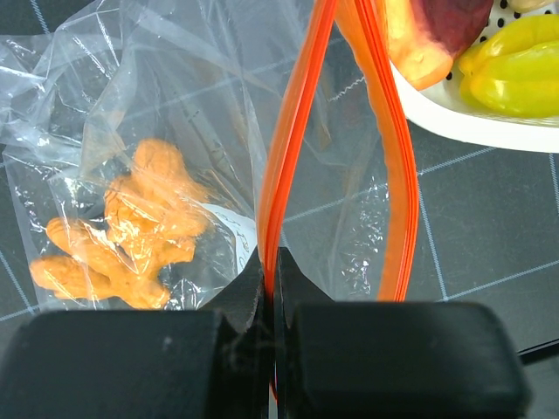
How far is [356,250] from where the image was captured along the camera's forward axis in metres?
0.269

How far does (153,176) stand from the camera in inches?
9.97

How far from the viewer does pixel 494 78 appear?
198mm

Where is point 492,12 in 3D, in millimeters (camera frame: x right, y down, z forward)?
(138, -129, 220)

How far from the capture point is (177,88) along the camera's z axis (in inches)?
9.75

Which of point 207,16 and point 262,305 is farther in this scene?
point 207,16

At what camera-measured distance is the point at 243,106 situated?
0.825ft

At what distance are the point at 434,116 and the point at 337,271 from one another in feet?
0.477

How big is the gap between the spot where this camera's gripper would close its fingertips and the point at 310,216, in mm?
115

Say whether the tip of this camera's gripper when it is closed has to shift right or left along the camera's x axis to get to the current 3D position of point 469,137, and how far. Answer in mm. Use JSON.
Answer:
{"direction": "right", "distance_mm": 97}

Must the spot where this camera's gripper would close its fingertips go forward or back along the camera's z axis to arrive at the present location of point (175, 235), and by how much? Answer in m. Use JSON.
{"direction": "forward", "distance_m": 0.105}

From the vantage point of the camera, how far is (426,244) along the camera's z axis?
0.880ft

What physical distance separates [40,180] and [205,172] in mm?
119

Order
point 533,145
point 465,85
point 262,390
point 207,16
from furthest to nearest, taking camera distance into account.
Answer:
point 207,16, point 465,85, point 533,145, point 262,390

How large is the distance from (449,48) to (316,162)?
0.110 metres

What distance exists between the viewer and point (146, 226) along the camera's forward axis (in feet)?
0.821

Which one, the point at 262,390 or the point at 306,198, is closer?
the point at 262,390

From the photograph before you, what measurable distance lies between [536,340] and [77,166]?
0.396 m

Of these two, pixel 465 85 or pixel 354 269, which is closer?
pixel 465 85

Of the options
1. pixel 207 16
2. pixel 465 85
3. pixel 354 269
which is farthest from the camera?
pixel 354 269

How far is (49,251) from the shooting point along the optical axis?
254 mm

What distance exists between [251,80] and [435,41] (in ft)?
0.403

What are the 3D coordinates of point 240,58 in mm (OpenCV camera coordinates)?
(-28, -110, 244)

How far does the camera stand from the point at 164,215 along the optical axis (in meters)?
0.253

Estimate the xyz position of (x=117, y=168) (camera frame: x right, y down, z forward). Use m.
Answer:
(-0.120, -0.032, 0.251)

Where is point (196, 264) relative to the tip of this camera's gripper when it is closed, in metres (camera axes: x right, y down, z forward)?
(-0.061, 0.022, 0.114)
